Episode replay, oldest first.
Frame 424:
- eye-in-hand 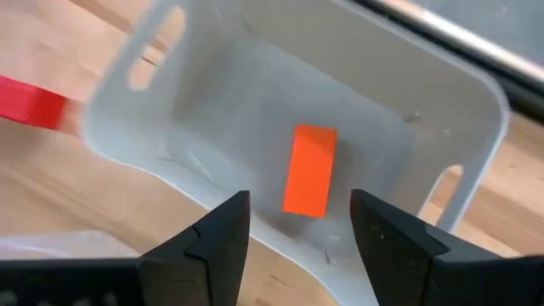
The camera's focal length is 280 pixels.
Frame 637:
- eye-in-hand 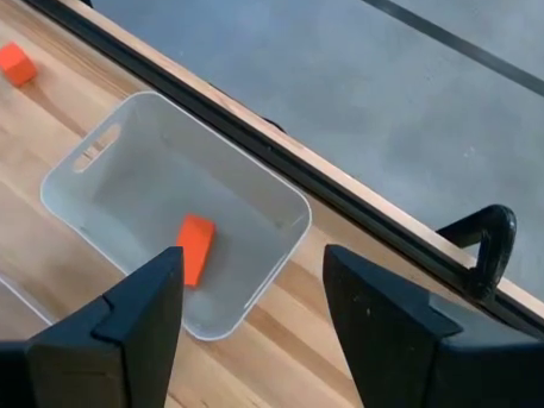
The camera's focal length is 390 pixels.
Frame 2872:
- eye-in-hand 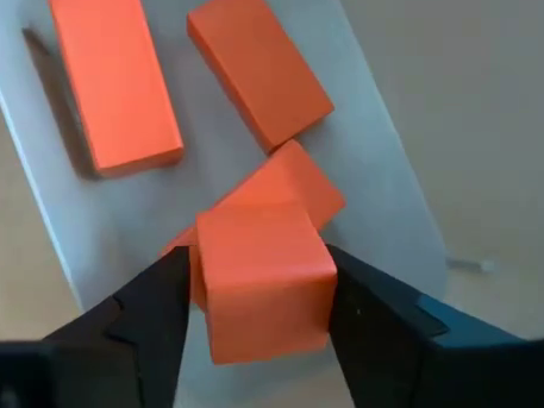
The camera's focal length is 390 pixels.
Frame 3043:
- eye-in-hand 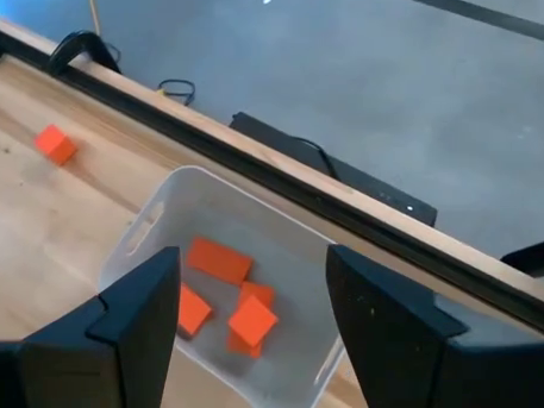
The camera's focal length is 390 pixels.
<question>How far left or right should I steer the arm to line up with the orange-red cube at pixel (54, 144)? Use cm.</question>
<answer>20.3 centimeters to the left</answer>
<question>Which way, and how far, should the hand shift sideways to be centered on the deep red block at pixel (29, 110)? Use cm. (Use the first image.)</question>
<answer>19.6 centimeters to the left</answer>
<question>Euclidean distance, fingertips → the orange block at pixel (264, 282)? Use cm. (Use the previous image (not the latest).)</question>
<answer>2.3 centimeters</answer>
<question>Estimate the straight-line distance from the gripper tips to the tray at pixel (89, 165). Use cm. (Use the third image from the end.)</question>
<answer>28.3 centimeters</answer>
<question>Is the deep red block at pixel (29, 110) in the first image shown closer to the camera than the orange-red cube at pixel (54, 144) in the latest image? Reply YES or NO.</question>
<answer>YES</answer>
